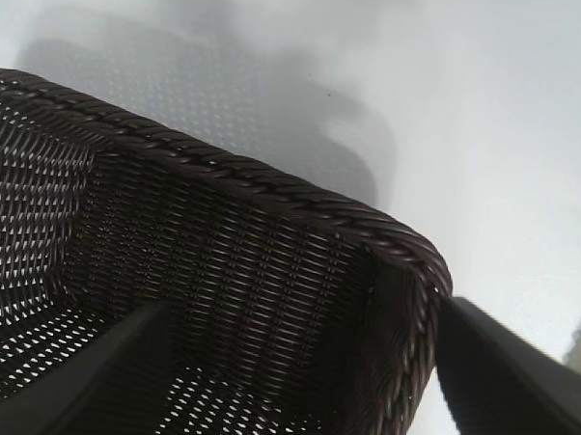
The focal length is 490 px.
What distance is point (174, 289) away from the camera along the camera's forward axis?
1.173 ft

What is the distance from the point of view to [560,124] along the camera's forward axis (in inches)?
12.45

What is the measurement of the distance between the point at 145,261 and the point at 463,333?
0.295 meters

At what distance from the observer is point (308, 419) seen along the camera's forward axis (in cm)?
33.7

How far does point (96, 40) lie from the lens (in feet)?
1.248

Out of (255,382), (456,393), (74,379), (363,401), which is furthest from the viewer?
(255,382)

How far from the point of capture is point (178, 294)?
0.357 meters

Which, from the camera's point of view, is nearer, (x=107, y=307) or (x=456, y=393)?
(x=456, y=393)

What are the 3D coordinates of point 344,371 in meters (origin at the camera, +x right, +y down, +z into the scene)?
(0.035, 0.102, 0.330)

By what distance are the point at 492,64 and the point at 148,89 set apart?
243 millimetres

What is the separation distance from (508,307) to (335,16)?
22.7cm

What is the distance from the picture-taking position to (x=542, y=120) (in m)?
0.318

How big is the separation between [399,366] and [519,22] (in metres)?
0.238

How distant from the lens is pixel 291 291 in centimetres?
34.0

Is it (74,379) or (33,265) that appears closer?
(74,379)

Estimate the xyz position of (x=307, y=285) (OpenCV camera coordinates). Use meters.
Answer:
(0.012, 0.047, 0.337)

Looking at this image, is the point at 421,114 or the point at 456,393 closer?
the point at 456,393

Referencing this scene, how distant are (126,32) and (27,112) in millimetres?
117

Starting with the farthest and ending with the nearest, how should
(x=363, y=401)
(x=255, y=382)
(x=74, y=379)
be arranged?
(x=255, y=382) → (x=363, y=401) → (x=74, y=379)

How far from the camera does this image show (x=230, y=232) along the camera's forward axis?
348 millimetres

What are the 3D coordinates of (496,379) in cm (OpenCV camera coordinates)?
(3.8, 3.0, 9.1)

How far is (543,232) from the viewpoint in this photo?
0.318m

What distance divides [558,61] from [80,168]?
0.336 metres
